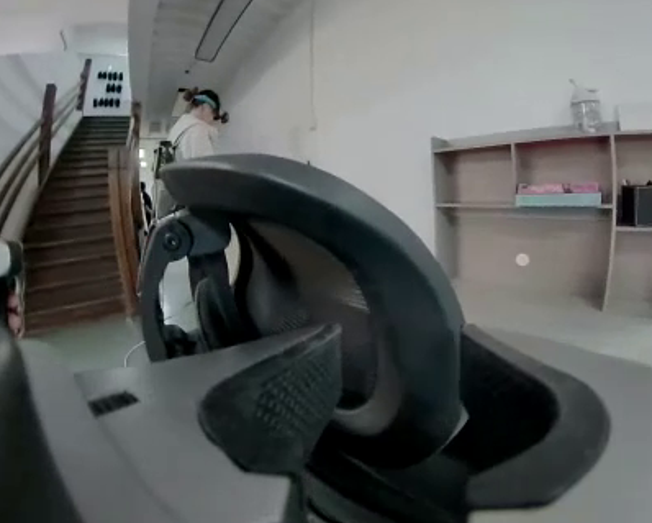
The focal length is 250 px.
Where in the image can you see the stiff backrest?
[372, 218]

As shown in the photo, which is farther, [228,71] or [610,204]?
[228,71]

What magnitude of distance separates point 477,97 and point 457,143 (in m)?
0.241

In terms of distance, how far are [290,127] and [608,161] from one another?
1.968m

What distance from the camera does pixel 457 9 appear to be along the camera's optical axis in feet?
2.278

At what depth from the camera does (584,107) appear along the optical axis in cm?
41.3

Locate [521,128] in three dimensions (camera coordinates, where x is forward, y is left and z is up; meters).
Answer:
(0.671, -0.758, 0.505)

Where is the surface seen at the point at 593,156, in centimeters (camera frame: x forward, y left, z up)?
(45.8, -87.9, 31.0)

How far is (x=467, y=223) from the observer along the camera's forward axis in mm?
925

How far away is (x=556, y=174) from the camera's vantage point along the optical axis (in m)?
0.581

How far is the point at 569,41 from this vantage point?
379 mm

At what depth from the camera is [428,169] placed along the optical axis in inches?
42.84

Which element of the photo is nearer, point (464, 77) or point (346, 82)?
point (464, 77)

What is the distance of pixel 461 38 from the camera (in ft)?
2.445

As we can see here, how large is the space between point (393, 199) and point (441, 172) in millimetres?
362

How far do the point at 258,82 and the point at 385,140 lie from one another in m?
1.596

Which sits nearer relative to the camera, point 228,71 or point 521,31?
point 521,31

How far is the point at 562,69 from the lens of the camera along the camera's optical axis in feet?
1.488
